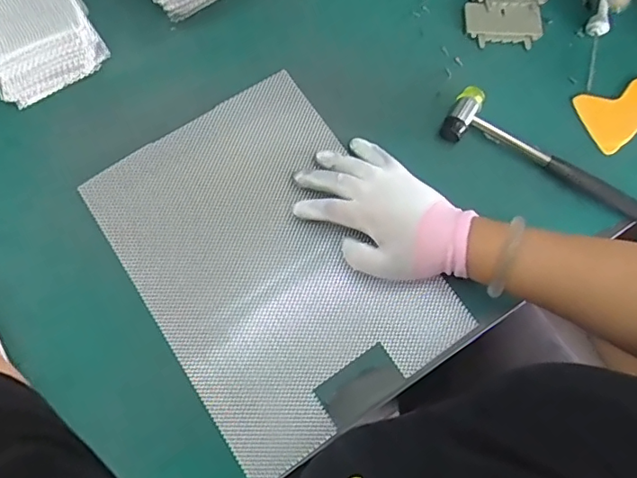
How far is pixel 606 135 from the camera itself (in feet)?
1.955

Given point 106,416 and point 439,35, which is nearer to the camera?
point 106,416

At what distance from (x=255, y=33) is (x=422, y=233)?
0.312m

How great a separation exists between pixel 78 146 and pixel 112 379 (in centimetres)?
24.3

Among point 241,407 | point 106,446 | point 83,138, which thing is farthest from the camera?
point 83,138

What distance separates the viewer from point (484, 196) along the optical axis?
1.986ft

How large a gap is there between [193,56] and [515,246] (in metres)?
0.397

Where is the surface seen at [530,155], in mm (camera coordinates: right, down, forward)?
(218, -87, 547)

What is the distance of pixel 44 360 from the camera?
0.472 meters

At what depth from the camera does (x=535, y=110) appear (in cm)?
59.7

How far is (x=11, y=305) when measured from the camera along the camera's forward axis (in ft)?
1.614

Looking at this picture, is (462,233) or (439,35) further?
(439,35)

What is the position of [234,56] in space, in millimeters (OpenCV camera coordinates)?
(-97, -211, 602)

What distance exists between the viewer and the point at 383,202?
494mm

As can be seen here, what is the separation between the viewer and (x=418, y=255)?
1.599 feet

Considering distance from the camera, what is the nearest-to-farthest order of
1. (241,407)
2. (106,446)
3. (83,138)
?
(106,446) → (241,407) → (83,138)

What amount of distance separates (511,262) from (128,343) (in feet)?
1.138

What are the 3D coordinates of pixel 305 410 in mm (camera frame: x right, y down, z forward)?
(-12, 154, 495)

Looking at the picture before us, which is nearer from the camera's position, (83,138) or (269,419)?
(269,419)

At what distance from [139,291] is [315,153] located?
21.9 centimetres

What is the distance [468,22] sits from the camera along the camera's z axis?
59.2 centimetres

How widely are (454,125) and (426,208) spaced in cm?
11.1

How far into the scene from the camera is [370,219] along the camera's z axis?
48.9cm
